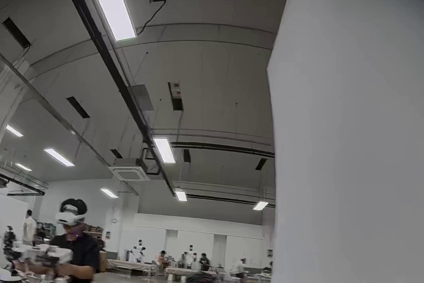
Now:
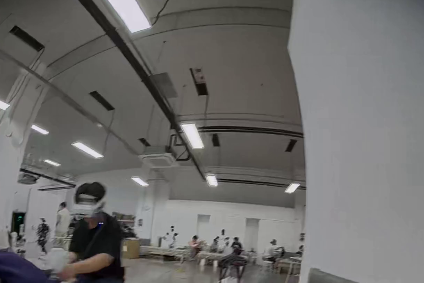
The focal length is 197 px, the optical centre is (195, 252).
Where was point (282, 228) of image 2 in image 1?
[249, 245]
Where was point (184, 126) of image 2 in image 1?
[156, 139]
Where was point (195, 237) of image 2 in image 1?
[163, 252]
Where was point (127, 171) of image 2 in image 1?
[97, 182]
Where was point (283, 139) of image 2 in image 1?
[254, 158]
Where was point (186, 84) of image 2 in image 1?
[162, 98]
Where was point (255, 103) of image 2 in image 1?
[229, 121]
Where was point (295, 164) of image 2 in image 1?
[264, 183]
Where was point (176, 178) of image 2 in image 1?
[146, 191]
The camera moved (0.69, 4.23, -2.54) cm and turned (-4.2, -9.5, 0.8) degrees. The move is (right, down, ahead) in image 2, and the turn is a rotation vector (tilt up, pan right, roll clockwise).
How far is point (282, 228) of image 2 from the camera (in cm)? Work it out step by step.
Same point in image 1: (249, 245)
Lens distortion: too large to triangulate
Depth ≈ 873.2 cm
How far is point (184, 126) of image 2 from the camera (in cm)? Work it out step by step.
Same point in image 1: (156, 139)
Lens distortion: too large to triangulate
Depth ≈ 379.0 cm
